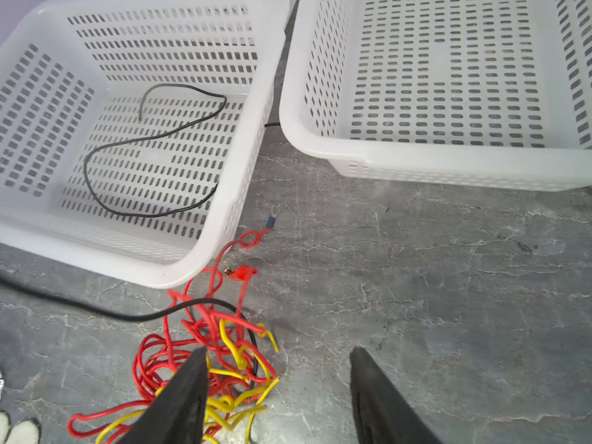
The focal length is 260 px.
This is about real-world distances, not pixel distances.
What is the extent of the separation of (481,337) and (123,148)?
42.9cm

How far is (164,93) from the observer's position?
347 millimetres

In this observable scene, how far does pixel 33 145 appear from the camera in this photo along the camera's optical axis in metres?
0.305

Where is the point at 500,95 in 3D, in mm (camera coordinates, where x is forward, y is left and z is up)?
(265, -198, 116)

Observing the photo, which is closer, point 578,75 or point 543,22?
point 578,75

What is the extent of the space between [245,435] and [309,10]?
332mm

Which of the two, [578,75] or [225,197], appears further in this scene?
[578,75]

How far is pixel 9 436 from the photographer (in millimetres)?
245

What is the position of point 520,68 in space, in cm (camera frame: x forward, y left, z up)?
(27.1, -22.1, 14.4)

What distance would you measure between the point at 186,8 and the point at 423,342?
1.212 feet

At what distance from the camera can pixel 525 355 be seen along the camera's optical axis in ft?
0.686

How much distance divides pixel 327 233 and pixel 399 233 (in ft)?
0.214

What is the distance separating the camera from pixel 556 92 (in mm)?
252

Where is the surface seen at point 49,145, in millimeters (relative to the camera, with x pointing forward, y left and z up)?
(319, 326, 95)

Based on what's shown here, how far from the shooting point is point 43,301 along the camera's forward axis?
0.948 feet

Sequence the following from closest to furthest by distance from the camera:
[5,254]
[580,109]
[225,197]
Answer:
[225,197] → [580,109] → [5,254]

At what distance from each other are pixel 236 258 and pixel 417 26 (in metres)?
0.322

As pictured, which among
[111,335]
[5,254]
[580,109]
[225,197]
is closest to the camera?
[225,197]

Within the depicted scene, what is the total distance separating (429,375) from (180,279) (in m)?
0.199

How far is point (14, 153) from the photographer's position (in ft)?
0.953

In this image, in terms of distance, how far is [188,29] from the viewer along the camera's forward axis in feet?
0.903

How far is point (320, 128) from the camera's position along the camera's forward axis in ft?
0.758
